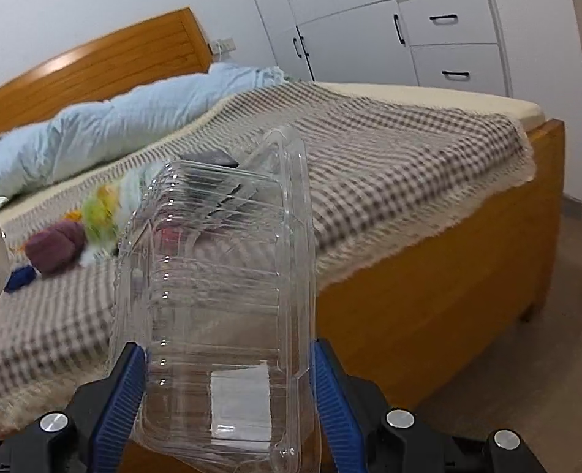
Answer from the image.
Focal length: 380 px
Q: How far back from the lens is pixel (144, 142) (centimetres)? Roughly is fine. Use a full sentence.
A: Along the camera's viewing axis, pixel (144, 142) is 108 centimetres out.
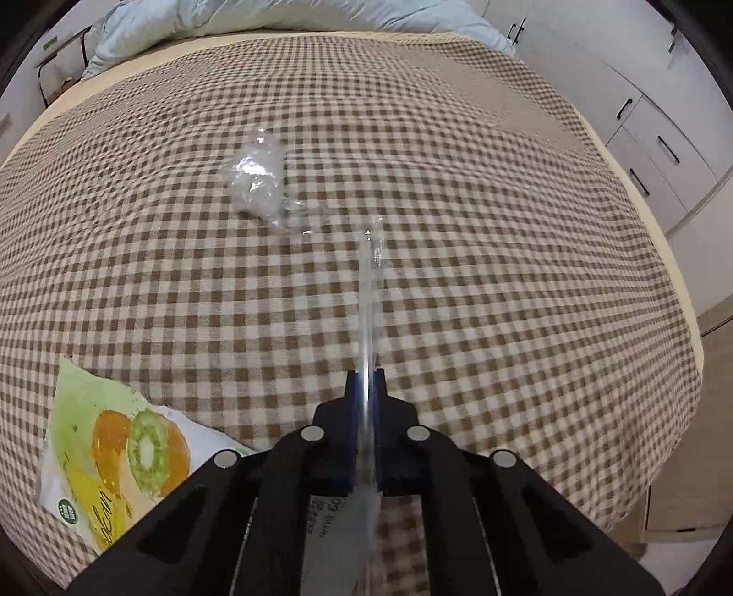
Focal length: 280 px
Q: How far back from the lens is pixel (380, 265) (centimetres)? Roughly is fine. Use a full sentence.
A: Along the camera's viewing axis, pixel (380, 265) is 15 centimetres out.
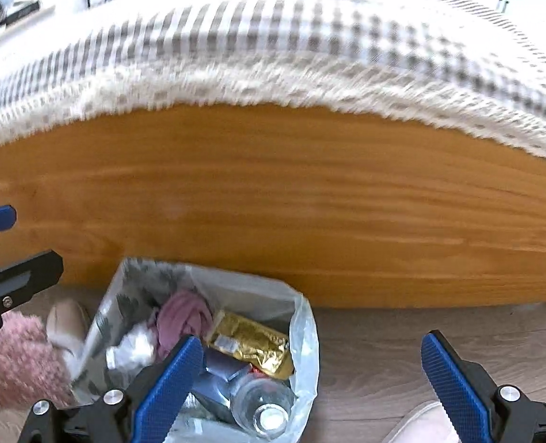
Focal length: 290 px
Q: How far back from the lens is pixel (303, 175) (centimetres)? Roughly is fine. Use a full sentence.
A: Along the camera's viewing axis, pixel (303, 175) is 23 centimetres out.
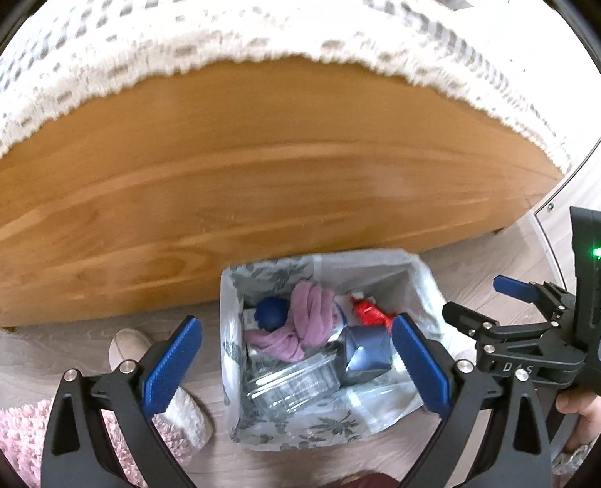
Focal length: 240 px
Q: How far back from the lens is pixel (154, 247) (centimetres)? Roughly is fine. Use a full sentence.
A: Along the camera's viewing axis, pixel (154, 247) is 18 centimetres out.
